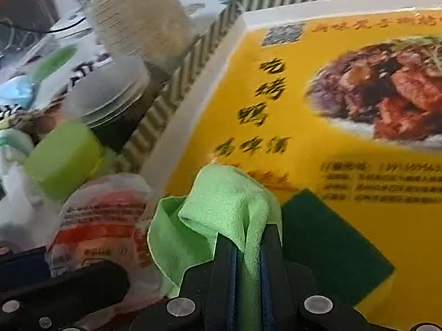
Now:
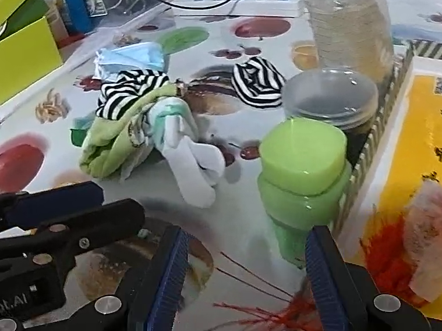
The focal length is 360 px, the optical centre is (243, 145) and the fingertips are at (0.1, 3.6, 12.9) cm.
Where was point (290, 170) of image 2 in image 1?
[39, 179]
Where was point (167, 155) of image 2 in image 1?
[4, 182]
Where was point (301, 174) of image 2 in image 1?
[40, 181]
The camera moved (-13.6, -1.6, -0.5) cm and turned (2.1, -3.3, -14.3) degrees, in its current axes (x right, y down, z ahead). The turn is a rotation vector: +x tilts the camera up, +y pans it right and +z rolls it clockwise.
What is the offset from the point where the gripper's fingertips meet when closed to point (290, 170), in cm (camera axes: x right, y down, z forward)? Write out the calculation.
Same point in image 1: (39, 179)
Lens distortion: too large to triangulate
Depth ≈ 19.6 cm
Right of the camera = (x − centre x) × depth ÷ focal length = (290 − 243) × 19.6 ÷ 360 = 2.6 cm
Down from the camera = (y − centre y) × depth ÷ focal length = (170 − 145) × 19.6 ÷ 360 = 1.4 cm
Offset = (right, down, depth) − fingertips = (2.6, 1.4, 19.6) − (0.1, 3.6, 12.9) = (2.5, -2.2, 6.7) cm
Would the fingertips close on that exact spot? no
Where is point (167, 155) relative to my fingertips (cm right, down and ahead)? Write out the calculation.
Same point in image 1: (4, 182)
Lens distortion: too large to triangulate
Depth ≈ 27.8 cm
Right of the camera = (x − centre x) × depth ÷ focal length = (167 − 243) × 27.8 ÷ 360 = -5.9 cm
Down from the camera = (y − centre y) × depth ÷ focal length = (155 − 145) × 27.8 ÷ 360 = 0.8 cm
Offset = (right, down, depth) − fingertips = (-5.9, 0.8, 27.8) − (0.1, 3.6, 12.9) = (-6.0, -2.8, 14.9) cm
Would the fingertips close on that exact spot? no
